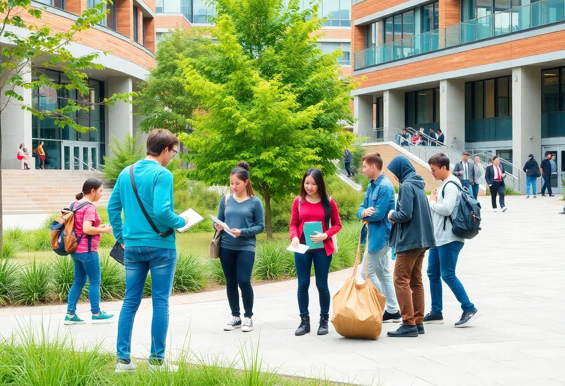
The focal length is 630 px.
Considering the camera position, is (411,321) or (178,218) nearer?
(178,218)

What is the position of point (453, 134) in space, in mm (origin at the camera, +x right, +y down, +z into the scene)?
(10408, -3554, 38281)

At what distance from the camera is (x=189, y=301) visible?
26.9 ft

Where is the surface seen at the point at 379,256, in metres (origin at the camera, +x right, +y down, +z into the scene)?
(1.04, 0.69, 6.75)

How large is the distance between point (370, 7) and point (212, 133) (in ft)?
108

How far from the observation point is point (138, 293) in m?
4.80

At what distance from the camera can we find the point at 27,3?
9.89 m

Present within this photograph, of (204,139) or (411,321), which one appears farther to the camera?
(204,139)

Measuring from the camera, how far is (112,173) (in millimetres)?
31281

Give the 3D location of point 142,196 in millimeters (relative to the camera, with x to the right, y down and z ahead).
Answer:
(-1045, 30, 4699)

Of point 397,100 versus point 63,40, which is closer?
point 63,40

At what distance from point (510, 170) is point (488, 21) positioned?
8.21m

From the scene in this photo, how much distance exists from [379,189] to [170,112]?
114 ft

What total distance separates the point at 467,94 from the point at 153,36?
974 inches

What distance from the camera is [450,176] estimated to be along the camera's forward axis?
659 cm

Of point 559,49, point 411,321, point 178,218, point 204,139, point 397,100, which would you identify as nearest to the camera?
point 178,218

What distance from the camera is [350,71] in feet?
207

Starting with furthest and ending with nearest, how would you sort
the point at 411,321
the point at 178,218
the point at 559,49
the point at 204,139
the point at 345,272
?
the point at 559,49
the point at 204,139
the point at 345,272
the point at 411,321
the point at 178,218

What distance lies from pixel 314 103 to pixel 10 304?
9.04 metres

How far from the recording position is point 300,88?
1423cm

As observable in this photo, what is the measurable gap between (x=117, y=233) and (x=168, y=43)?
37460mm

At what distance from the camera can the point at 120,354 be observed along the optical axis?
4.72 meters

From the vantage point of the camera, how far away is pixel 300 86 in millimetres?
14859
